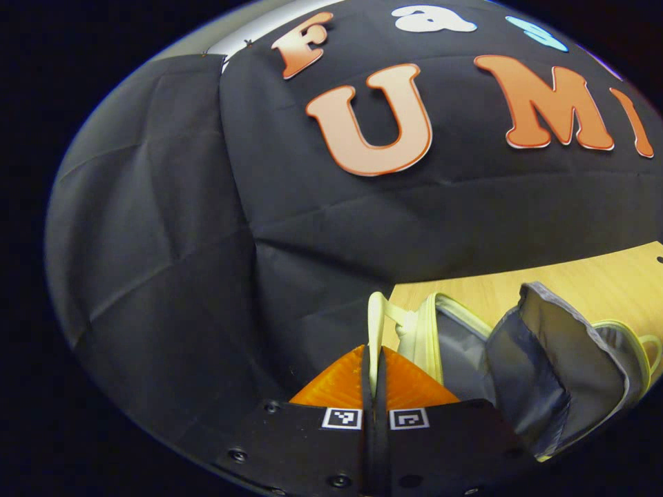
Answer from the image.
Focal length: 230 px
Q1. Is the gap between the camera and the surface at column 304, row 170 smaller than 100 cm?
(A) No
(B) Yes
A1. (B)

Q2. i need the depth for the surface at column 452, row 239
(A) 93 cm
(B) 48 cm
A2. (B)

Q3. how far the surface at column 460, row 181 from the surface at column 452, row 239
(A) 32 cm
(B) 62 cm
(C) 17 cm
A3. (C)

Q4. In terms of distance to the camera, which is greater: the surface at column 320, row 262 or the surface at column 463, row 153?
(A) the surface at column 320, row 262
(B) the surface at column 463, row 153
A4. (A)

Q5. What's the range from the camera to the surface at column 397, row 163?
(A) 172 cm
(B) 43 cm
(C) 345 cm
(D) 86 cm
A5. (B)

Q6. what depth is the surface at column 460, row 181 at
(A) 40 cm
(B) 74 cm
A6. (A)

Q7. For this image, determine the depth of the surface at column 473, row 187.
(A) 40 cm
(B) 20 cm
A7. (A)

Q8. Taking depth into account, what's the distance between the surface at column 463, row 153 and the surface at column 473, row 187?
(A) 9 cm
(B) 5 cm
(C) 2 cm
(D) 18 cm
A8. (A)

